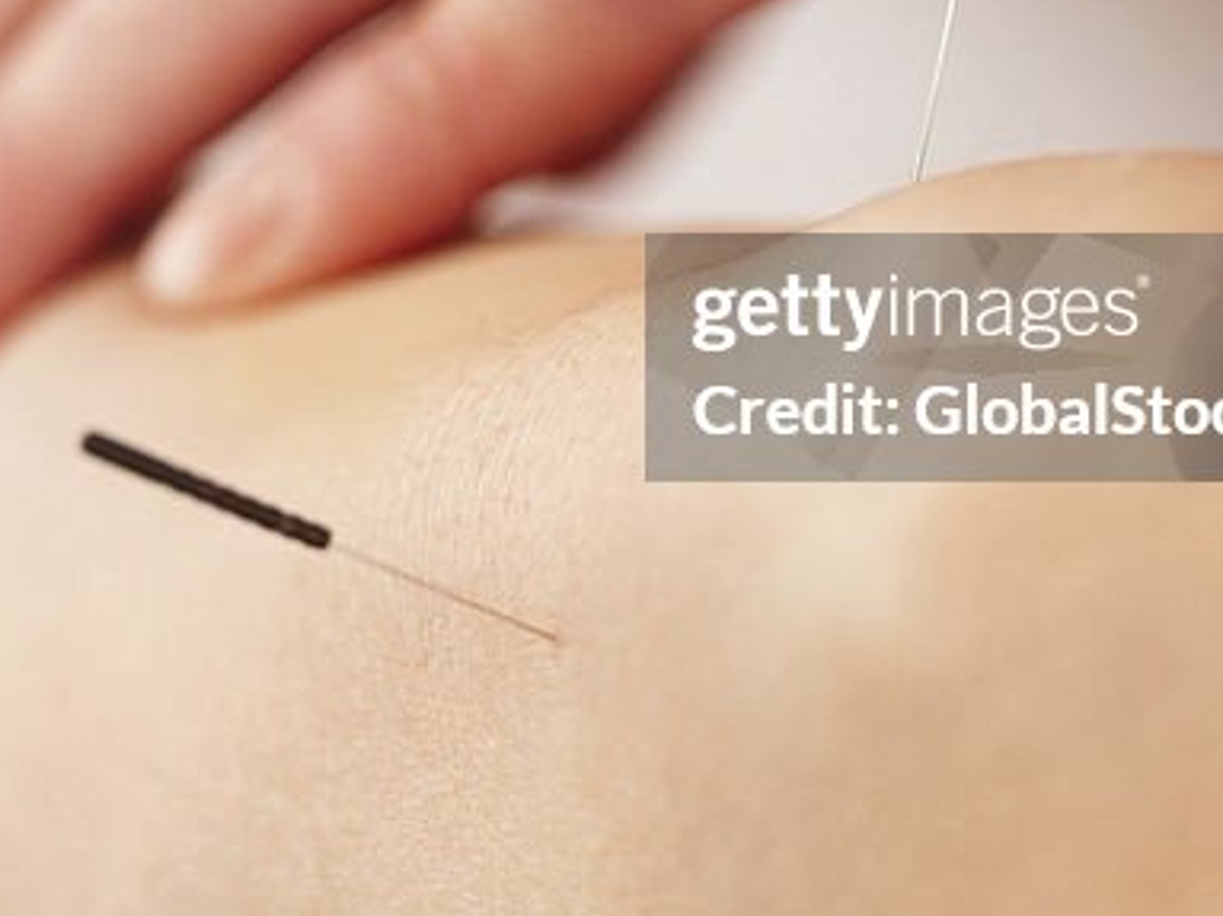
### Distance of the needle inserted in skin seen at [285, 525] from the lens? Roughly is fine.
30 cm

